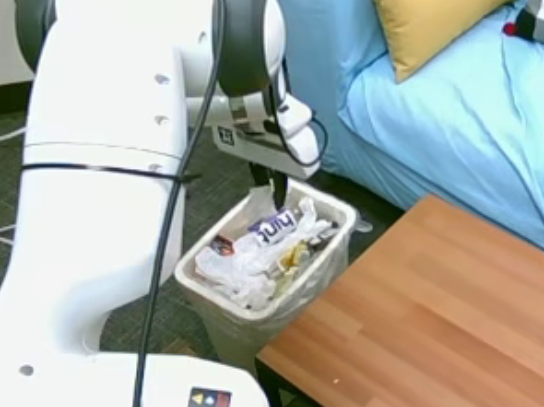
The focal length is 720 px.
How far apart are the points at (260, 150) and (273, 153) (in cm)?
2.8
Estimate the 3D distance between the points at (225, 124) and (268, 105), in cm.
6.8
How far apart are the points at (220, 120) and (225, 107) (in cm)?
2.3
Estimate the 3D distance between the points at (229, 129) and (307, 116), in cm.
15.3
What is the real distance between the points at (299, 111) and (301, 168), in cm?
8.7
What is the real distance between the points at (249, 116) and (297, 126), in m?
0.112
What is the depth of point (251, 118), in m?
0.989
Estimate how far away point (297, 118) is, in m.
1.084
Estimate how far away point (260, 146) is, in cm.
114.3
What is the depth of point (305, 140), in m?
1.098
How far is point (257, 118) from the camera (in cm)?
99.1
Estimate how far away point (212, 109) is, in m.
0.966
